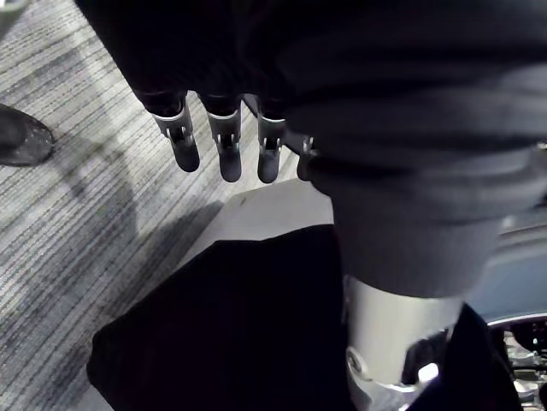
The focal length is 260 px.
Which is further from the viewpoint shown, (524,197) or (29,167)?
(29,167)

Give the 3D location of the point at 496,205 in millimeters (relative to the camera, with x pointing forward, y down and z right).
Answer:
(56, -2, 47)

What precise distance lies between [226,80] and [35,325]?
0.479 metres

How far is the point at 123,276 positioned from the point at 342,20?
1.671ft

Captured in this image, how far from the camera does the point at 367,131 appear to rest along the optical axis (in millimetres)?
56

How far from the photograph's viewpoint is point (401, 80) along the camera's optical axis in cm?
4.9

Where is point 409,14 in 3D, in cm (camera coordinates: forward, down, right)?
(4.6, -3.5, 2.3)

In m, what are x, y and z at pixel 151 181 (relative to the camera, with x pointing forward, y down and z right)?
(0.501, -0.062, -0.249)

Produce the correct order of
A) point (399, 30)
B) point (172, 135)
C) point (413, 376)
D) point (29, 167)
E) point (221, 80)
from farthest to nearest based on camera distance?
point (29, 167) → point (172, 135) → point (413, 376) → point (221, 80) → point (399, 30)

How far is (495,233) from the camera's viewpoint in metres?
0.064

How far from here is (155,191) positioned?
50.3cm

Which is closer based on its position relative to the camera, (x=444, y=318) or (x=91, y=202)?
(x=444, y=318)

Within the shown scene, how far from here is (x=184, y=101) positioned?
0.412 feet

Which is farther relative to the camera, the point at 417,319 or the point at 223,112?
the point at 223,112

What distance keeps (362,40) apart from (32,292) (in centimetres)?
50.9

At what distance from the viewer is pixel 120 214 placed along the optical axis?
0.459m

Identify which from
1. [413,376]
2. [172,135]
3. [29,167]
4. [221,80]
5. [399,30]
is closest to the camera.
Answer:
[399,30]

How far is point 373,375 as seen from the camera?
0.107m

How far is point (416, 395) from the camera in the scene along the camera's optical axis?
110 millimetres

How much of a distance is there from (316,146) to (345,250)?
0.136 ft

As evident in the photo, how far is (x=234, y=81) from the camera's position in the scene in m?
0.076

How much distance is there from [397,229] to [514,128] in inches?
1.24
